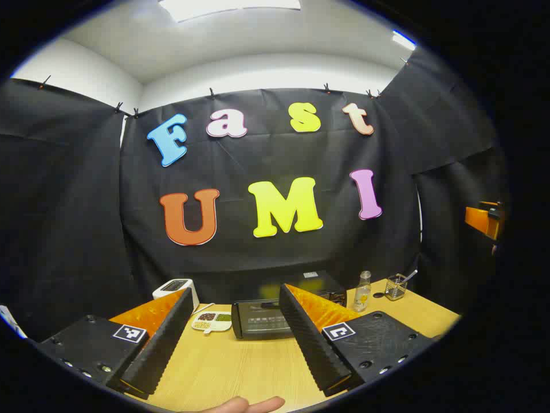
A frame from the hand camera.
**Checking: how far is pixel [151, 131] from my camera right now (cm)? Just the number.**
77.7

**Guess how far the black box-shaped electric oven at pixel [272, 317] is from the lens. Give it in cm. Just the number.**
42.5

**Who is nearer to the camera, pixel [336, 152] or pixel [85, 165]?**
pixel [85, 165]

**distance from camera to pixel [383, 232] (cm)? Just the number.**
84.0

**Please tell me the depth of pixel [340, 241] as seen from the camera. Give it in cm. Just the number.**
81.4

**Does pixel [334, 256] fall at a range of less than 48 centimeters from the camera?**
No

**At what distance from the camera does pixel [390, 249] appear (cm)? Just the number.**
82.3

